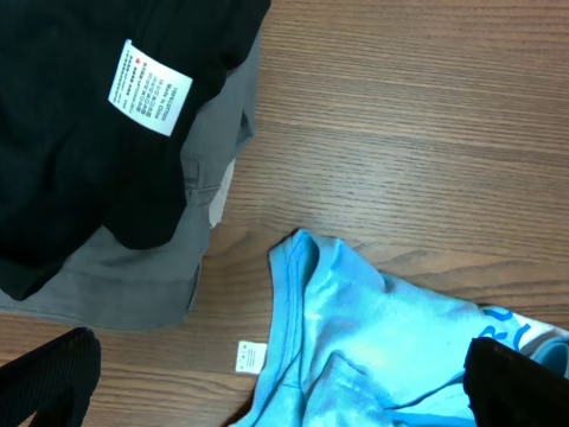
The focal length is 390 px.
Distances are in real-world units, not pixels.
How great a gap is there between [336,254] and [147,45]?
0.21 m

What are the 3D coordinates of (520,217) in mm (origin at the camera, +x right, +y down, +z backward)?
(201, 4, -324)

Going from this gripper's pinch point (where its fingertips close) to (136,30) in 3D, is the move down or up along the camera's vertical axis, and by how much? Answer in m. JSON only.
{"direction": "up", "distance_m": 0.105}

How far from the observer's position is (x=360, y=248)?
32.0cm

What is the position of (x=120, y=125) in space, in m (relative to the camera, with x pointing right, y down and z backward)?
(-0.069, -0.037, -0.161)

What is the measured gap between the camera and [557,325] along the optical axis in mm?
330

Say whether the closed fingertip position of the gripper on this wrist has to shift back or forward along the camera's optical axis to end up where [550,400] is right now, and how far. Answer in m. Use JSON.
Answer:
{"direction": "back", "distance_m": 0.028}

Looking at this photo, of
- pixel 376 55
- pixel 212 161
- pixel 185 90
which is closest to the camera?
pixel 185 90

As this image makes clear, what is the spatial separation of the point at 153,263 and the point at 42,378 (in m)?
0.17

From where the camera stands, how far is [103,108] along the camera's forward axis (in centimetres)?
16.2

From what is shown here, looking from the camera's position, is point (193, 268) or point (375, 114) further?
point (375, 114)

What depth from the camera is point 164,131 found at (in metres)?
0.16

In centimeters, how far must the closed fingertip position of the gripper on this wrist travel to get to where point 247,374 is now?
24.9

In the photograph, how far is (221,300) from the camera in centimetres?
31.8

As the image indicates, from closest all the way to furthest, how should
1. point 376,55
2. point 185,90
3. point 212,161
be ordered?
1. point 185,90
2. point 212,161
3. point 376,55

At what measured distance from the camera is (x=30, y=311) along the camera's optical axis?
0.25m

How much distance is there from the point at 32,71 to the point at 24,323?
0.23 meters

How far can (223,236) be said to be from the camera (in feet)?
1.03

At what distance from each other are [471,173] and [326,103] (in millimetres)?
134

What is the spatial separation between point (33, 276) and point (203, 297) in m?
0.15

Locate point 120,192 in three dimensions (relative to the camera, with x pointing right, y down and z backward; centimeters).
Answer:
(-7.6, -1.0, -17.8)

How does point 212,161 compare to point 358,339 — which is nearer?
point 212,161

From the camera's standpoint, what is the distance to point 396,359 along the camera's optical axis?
32.0cm

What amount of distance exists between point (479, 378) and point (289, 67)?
275 millimetres

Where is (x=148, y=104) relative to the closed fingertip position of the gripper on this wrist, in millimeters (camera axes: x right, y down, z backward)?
(-53, -77, -59)

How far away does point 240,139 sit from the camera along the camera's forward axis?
10.12 inches

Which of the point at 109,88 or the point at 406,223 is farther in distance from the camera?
the point at 406,223
